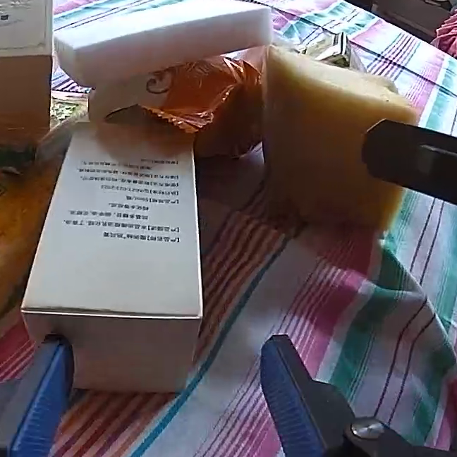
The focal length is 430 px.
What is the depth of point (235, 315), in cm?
17.0
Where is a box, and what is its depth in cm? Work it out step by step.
Position in the image: (113, 283)
Endpoints: (36, 255), (199, 259)
Apparent size = √((199 - 36)² + (259 - 255)²) = 163 px
Actual size ≈ 4.9 cm
Depth = focal length × actual size / apparent size = 430 × 4.9 / 163 = 12.9 cm
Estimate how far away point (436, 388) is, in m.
0.157
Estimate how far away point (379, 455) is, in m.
0.065
